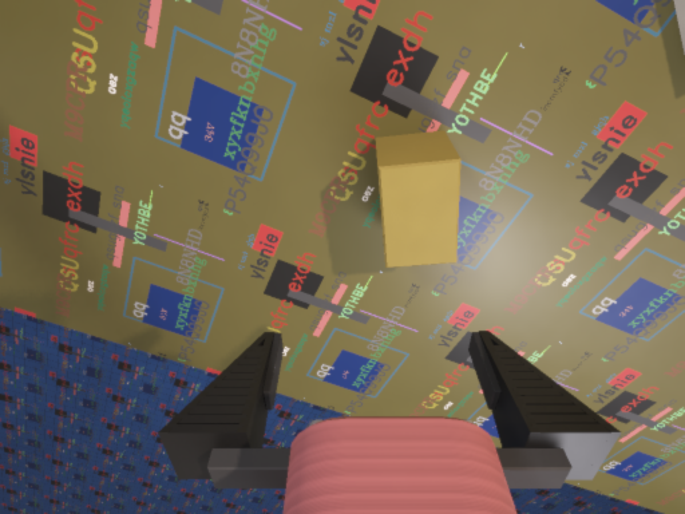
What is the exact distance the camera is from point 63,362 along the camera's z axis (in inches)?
57.24

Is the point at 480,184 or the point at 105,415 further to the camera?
the point at 105,415

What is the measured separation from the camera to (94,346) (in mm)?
1400

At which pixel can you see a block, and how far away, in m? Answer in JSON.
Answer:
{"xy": [419, 198], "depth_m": 0.236}

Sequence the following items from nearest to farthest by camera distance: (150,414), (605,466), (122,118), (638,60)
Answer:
(638,60)
(122,118)
(605,466)
(150,414)

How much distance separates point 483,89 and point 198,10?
0.588 ft

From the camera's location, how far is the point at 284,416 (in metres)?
1.58

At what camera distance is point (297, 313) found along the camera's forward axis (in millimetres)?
366

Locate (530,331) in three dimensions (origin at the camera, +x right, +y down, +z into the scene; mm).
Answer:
(171, 67, 365)

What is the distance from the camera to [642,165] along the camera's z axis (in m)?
0.28

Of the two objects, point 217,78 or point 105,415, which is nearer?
point 217,78

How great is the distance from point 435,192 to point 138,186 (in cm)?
21.9

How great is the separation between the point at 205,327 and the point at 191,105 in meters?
0.20

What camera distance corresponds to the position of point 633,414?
423 millimetres

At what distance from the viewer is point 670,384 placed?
0.40 m

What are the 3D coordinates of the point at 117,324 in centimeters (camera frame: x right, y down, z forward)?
(-21.5, 6.4, 38.3)

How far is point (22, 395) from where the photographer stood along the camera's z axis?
1574 millimetres

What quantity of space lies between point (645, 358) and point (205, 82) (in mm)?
443
